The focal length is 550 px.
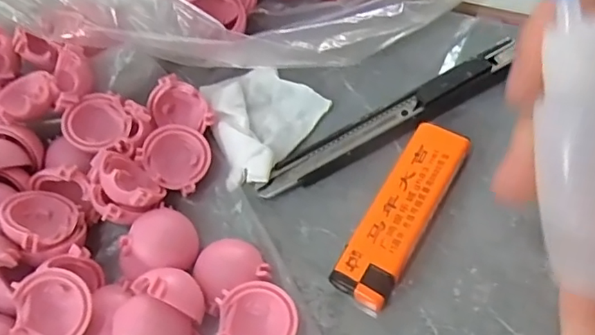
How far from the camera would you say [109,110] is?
26.1 cm

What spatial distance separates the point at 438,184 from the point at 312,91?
0.252ft

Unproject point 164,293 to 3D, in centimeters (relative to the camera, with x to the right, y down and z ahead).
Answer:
(-4.8, 4.6, 20.1)

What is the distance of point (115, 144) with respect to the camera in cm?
24.9

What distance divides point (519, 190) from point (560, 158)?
0.043 ft

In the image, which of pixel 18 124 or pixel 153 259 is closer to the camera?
pixel 153 259

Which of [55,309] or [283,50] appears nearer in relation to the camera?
[55,309]

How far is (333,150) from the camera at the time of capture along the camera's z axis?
0.243m

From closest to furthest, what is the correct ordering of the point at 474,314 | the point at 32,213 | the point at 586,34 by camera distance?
1. the point at 586,34
2. the point at 474,314
3. the point at 32,213

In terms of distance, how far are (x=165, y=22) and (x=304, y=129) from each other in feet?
0.256

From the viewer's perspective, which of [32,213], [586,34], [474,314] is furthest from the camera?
[32,213]

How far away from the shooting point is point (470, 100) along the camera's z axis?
0.252 m

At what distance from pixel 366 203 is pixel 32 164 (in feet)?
0.501

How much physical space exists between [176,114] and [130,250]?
2.91 inches

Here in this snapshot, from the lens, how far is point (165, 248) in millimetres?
226

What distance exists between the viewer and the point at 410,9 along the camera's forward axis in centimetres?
26.0

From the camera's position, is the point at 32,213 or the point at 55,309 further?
the point at 32,213

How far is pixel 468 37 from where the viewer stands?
0.897 feet

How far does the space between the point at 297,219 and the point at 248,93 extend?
6.9 centimetres

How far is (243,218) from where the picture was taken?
0.238 m

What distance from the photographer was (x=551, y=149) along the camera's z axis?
13.7 centimetres

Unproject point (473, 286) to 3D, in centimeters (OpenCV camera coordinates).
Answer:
(6.8, 4.6, 21.3)

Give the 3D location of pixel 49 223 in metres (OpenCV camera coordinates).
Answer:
(-0.108, 0.025, 0.240)
